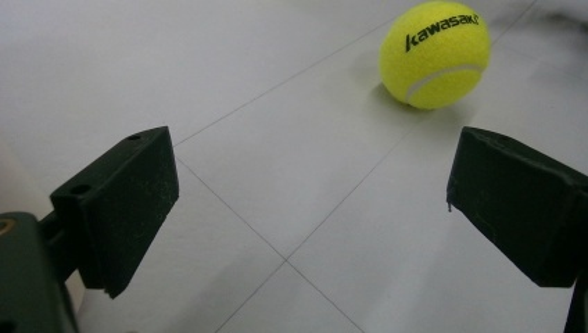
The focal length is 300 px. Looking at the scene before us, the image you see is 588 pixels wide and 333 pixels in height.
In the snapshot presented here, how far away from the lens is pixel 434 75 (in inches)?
6.92

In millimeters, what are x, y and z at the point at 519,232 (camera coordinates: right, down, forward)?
(53, 15, 70)

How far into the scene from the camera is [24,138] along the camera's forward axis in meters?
0.165

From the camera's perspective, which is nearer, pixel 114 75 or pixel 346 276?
pixel 346 276

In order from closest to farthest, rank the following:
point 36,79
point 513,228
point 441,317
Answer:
point 513,228 < point 441,317 < point 36,79

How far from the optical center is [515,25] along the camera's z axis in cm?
32.7

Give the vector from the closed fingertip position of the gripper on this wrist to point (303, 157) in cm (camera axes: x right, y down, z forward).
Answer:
(0.1, -0.1, 6.9)

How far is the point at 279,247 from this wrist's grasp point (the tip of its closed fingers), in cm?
5.5

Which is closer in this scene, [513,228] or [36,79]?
[513,228]

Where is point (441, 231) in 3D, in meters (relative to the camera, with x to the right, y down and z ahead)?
(0.077, 0.033, 0.155)

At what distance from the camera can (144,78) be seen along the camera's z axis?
8.20 inches

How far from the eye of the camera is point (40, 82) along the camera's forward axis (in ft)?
0.639

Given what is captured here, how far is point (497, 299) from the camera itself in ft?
0.445

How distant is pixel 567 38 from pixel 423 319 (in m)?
0.366

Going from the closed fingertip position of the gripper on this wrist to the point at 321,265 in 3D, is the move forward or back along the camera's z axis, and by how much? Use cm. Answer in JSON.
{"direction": "forward", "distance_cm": 2.9}

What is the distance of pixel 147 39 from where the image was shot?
0.239 meters

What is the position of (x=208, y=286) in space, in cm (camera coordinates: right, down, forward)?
(-3.6, 5.0, 12.6)

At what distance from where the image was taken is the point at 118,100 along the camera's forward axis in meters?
0.191

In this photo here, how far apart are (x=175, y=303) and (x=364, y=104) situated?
0.168 meters

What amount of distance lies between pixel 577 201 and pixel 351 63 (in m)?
0.211

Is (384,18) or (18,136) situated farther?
(384,18)

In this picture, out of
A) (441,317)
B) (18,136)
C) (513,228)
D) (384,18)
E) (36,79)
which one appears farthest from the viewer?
(384,18)

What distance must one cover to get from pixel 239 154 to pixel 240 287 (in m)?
0.075

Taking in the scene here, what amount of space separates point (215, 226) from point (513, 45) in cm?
33.5

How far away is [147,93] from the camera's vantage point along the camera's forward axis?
0.198 m

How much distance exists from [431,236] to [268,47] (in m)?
0.188

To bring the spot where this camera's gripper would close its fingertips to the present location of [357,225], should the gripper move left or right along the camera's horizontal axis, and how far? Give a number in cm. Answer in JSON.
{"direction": "right", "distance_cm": 2.7}
